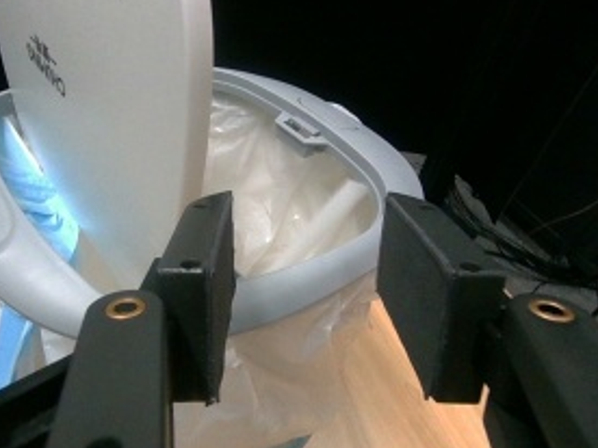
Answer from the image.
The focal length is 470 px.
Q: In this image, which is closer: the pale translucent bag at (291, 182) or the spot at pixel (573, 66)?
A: The pale translucent bag at (291, 182).
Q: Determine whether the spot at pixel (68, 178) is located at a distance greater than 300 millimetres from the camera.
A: No.
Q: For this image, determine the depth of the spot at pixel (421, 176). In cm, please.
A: 168.7 centimetres.
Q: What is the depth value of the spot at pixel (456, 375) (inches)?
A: 3.2 inches.
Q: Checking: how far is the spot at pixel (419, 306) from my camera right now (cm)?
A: 8.6 centimetres.
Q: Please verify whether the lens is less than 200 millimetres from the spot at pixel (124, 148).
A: Yes.
